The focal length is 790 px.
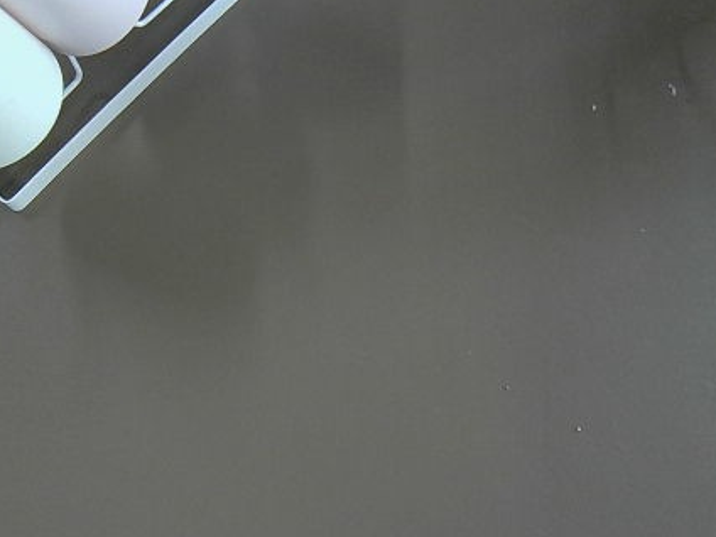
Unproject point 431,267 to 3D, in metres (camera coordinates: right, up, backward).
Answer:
(0.041, 0.000, -0.439)

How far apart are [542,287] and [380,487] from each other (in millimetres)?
140

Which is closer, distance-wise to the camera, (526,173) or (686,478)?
(686,478)

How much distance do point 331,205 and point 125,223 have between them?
0.391ft

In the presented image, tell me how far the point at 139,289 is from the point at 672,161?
12.16 inches

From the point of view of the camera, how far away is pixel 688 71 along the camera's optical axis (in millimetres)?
465

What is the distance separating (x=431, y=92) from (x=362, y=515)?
24.4cm

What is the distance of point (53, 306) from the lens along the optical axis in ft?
1.442

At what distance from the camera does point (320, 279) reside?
0.439m

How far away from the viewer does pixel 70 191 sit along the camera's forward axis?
458 millimetres

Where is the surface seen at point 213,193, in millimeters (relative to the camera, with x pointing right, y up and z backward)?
(-83, 43, -455)

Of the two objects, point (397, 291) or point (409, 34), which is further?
point (409, 34)

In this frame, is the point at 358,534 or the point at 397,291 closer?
the point at 358,534

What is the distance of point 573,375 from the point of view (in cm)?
42.0

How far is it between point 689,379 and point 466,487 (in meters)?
0.131

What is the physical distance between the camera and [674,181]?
1.469 feet

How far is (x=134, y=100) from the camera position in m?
0.473

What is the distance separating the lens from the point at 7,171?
46.1 centimetres

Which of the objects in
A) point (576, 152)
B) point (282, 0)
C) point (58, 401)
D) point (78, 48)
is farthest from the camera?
point (282, 0)

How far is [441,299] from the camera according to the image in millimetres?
434

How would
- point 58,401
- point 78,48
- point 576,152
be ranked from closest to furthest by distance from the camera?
point 78,48, point 58,401, point 576,152

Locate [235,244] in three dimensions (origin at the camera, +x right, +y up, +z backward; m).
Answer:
(-0.070, 0.014, -0.446)

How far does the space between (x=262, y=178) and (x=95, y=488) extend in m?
0.195
